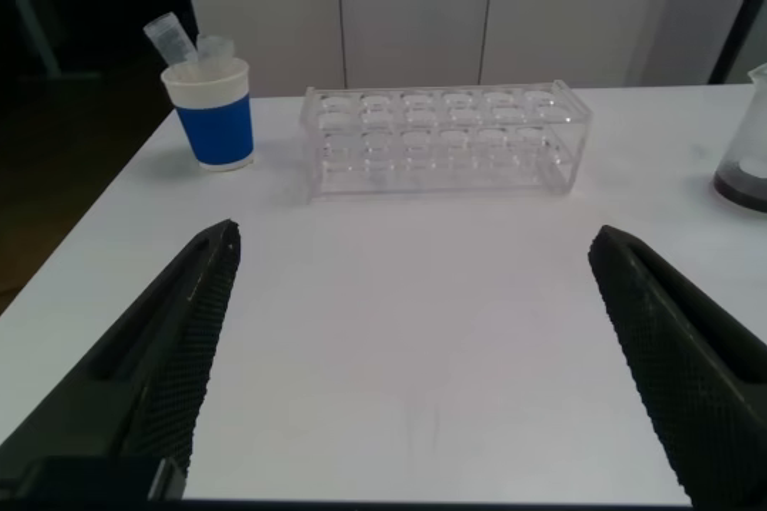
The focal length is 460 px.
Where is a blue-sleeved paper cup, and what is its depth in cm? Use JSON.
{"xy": [211, 101], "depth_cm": 40.8}
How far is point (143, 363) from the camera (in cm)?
7.7
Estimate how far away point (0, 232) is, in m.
1.701
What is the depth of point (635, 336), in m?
0.098
